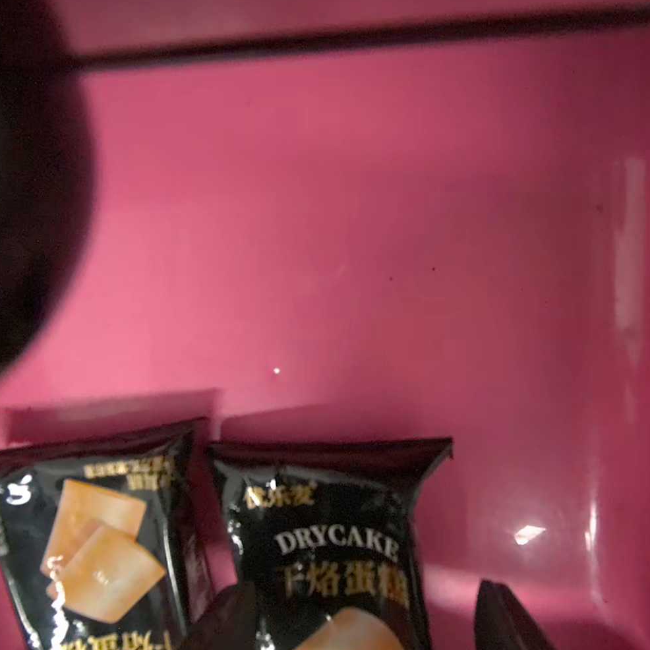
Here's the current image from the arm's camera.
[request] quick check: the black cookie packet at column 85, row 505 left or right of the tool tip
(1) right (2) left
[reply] 2
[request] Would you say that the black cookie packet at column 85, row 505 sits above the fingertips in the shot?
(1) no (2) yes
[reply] 2
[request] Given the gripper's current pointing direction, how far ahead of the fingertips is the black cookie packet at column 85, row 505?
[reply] 1.3 centimetres
